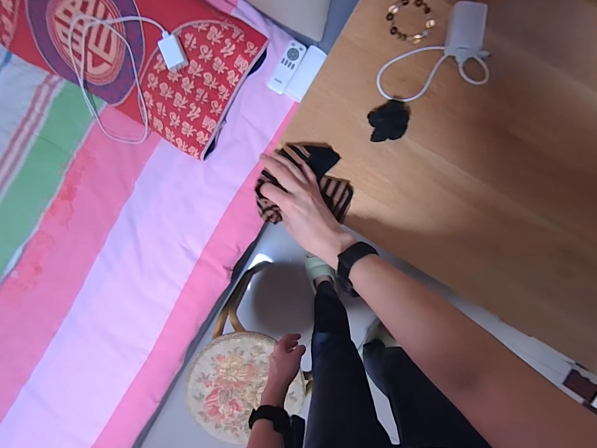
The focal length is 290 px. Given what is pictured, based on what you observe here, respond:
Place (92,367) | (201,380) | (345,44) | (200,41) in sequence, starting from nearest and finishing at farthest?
(345,44)
(200,41)
(201,380)
(92,367)

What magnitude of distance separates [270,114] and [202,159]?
0.679 ft

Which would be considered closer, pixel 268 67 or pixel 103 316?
pixel 268 67

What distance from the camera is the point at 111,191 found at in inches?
30.73

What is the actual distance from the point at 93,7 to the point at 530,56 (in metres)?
0.881

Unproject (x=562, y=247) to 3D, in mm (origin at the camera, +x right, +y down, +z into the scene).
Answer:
(399, 35, 442)

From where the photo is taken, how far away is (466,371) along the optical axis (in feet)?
0.865

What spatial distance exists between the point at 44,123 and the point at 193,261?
540 millimetres

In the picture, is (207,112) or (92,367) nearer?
(207,112)

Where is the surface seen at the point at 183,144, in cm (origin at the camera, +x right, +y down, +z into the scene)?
(-28.5, -19.7, 72.6)

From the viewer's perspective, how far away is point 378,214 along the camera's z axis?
17.49 inches

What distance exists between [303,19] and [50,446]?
1.427m

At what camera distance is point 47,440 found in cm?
91.7

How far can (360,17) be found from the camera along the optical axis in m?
0.424

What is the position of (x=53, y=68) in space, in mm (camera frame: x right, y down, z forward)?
(-621, -393, 741)

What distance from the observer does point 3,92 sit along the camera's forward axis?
0.781 m

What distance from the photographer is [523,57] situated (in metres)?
0.432

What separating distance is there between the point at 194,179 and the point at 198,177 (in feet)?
0.036

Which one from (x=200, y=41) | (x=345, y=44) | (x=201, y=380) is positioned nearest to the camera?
(x=345, y=44)

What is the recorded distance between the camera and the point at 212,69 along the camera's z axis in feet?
2.270

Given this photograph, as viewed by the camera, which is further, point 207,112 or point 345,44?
point 207,112

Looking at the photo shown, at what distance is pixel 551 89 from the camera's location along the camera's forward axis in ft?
1.418

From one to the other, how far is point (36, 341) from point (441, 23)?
1236 millimetres
